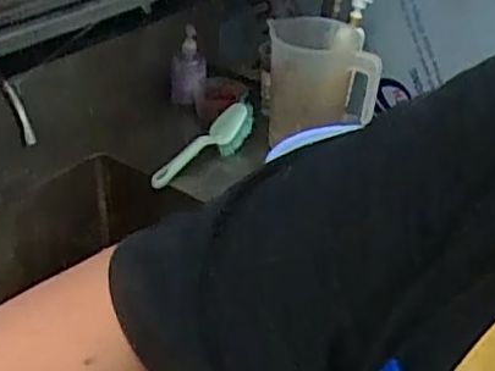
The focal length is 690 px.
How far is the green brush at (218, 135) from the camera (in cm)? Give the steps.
Opposite edges: (157, 189), (251, 105)
True size across the line of sight ≈ 24.1 cm
Size in pixels = √((251 − 157)² + (189 − 105)²) = 126 px
Depth = focal length × true size ÷ size in pixels = 690 × 24.1 ÷ 126 = 132.0 cm
